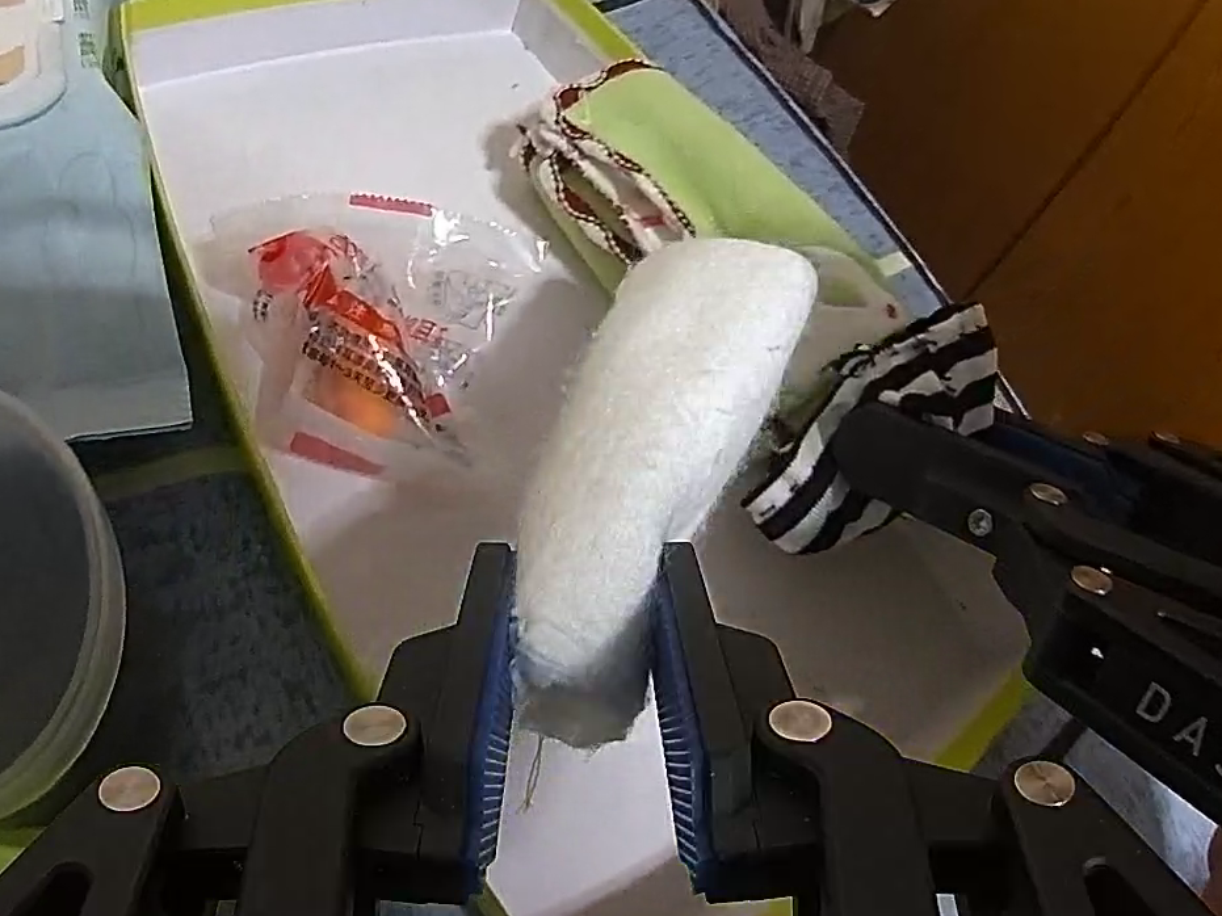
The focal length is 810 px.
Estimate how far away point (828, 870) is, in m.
0.06
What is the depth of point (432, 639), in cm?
9.6
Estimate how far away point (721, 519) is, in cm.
19.3
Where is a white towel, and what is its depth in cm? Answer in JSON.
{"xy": [679, 379], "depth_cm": 12.9}
